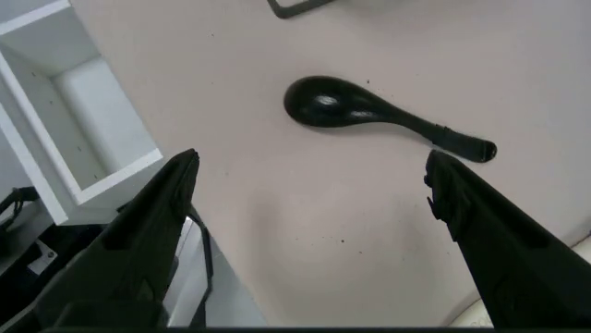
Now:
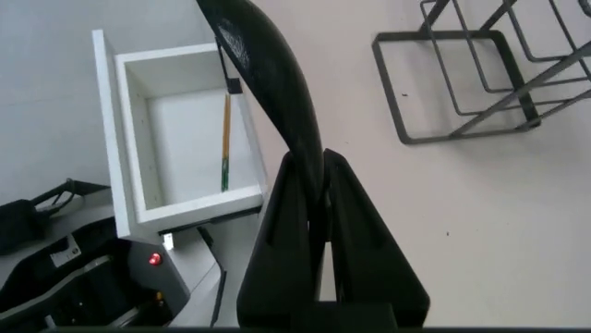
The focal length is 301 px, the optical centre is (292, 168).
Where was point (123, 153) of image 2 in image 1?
[32, 140]
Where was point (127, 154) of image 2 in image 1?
[39, 140]
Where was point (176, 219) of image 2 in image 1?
[121, 189]
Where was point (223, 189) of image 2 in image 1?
hidden
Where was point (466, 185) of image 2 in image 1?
[365, 45]
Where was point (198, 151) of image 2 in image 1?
[127, 117]
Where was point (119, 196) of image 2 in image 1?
[44, 189]
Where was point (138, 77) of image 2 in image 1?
[21, 52]
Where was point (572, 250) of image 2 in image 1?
[493, 83]
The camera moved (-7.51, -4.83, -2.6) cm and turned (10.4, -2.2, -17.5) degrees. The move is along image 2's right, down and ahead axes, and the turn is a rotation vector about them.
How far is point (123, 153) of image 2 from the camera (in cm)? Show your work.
In image 1: (32, 140)
Lens distortion: small
With the camera's turn undone = (32, 140) rotated by (-10.4, 2.2, 17.5) degrees = (68, 123)
Shift in x = 68 − 123 = -55 px
Pixels from centre = 68 − 292 = -224 px
Depth = (focal length × move right − pixels from centre × move ahead) / shift = (301 × (-7.51) − (-224) × (-2.6)) / (-55) = (-2260.51 − 582.4) / (-55) = -2842.91 / (-55) = 51.7 cm
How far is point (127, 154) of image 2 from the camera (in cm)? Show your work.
In image 1: (39, 140)
Lens distortion: small
With the camera's turn undone = (39, 140) rotated by (-10.4, 2.2, 17.5) degrees = (74, 125)
Shift in x = 74 − 127 = -53 px
Pixels from centre = 74 − 292 = -218 px
Depth = (focal length × move right − pixels from centre × move ahead) / shift = (301 × (-7.51) − (-218) × (-2.6)) / (-53) = (-2260.51 − 566.8) / (-53) = -2827.31 / (-53) = 53.3 cm
